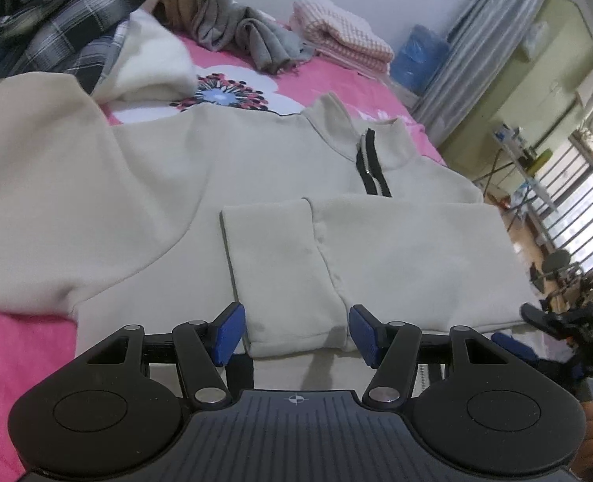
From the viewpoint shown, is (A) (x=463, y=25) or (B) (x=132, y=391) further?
(A) (x=463, y=25)

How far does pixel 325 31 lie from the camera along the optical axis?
1.759ft

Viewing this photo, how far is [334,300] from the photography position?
0.663 feet

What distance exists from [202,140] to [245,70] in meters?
0.24

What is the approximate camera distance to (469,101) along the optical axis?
4.365ft

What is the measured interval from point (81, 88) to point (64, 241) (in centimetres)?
11.9

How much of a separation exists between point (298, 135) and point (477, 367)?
0.973ft

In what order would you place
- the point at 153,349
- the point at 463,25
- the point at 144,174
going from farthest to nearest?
the point at 463,25 > the point at 144,174 > the point at 153,349

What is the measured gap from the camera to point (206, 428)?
5.4 centimetres

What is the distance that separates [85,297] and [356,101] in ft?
1.63

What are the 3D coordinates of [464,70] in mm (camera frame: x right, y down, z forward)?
(918, -945, 1235)

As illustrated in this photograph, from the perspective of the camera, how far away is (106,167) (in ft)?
0.58

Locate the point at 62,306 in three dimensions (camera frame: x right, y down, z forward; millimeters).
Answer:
(-128, 35, 122)

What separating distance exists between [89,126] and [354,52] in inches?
24.24

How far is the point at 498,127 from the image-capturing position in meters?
1.55

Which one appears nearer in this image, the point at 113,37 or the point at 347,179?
the point at 113,37

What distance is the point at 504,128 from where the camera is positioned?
1499 mm

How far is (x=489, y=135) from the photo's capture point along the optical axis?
1599 mm

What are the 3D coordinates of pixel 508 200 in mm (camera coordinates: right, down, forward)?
(1966, -386, 2220)

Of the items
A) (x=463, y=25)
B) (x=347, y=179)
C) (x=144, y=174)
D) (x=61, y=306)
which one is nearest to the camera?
(x=61, y=306)

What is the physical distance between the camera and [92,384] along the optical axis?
60 millimetres

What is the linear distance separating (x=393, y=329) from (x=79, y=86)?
0.843ft

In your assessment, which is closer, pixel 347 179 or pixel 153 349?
pixel 153 349
